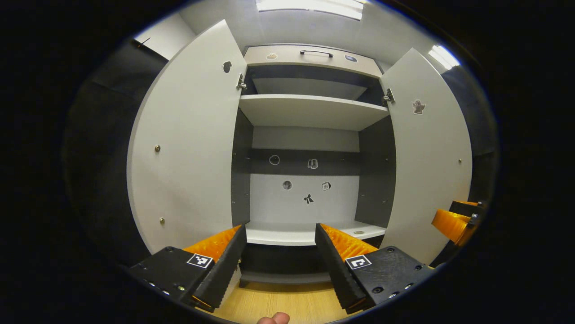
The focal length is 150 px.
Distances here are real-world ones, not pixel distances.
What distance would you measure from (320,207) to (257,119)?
1.553 feet

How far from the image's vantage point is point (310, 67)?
0.345m

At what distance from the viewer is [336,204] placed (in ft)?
1.876

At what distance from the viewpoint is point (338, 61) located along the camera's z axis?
1.029 ft

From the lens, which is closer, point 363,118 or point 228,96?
point 228,96

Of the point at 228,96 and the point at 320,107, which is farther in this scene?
the point at 320,107

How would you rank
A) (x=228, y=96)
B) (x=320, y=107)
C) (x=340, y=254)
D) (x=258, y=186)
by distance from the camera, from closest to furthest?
(x=340, y=254) → (x=228, y=96) → (x=320, y=107) → (x=258, y=186)

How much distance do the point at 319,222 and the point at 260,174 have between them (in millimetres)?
347

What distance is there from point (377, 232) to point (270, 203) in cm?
42.1

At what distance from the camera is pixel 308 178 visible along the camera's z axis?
0.574m

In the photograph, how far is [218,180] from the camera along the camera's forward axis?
285mm

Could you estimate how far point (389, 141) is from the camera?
0.354 metres

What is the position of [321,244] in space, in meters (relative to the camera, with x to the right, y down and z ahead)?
(0.035, 0.090, 0.118)

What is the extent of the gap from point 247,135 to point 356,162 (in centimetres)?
47.3

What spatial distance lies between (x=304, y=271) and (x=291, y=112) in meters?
0.695

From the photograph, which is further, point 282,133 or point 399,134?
point 282,133

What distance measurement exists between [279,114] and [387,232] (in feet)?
1.798

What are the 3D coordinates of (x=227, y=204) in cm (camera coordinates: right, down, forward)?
(-14.4, 11.2, 31.8)

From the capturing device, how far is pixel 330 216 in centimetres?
57.0

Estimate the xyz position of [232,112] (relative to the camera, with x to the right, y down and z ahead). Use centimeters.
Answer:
(-13.1, -14.5, 31.6)

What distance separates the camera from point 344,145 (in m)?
0.581

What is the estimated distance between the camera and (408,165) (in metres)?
0.264

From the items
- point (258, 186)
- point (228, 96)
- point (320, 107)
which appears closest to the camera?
point (228, 96)
